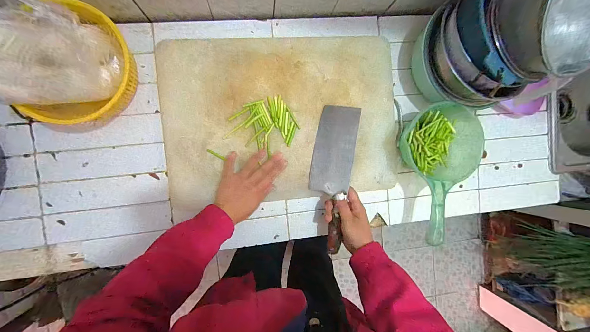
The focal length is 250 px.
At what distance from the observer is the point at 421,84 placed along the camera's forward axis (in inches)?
22.70

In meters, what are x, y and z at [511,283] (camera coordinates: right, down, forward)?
(1.110, 0.599, 1.289)

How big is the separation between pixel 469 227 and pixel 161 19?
5.418ft

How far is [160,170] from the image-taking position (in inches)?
20.64

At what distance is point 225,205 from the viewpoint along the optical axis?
0.500 m

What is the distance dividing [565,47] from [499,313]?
1561 millimetres

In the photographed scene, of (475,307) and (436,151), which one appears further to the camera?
(475,307)

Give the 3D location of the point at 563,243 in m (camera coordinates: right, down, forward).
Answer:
(1.125, 0.323, 1.054)

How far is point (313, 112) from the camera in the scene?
53.7 centimetres

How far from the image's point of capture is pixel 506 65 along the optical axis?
16.17 inches

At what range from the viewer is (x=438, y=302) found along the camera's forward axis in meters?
1.419

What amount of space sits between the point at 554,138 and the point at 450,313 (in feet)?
4.101

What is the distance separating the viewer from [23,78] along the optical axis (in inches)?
13.95

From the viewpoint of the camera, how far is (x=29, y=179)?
1.597 ft

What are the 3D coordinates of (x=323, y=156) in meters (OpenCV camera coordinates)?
(0.061, -0.020, 0.535)

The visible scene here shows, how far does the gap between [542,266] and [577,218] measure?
0.275 metres

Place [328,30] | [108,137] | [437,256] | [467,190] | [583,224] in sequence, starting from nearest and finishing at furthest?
[108,137] < [328,30] < [467,190] < [583,224] < [437,256]

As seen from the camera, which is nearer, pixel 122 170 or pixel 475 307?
pixel 122 170

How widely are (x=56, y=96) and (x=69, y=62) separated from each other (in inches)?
2.43

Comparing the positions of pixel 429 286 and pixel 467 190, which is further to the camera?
pixel 429 286

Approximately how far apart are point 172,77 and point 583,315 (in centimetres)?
167.1

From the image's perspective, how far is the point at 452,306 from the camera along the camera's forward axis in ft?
4.742

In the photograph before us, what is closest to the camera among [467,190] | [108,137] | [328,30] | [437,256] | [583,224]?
[108,137]
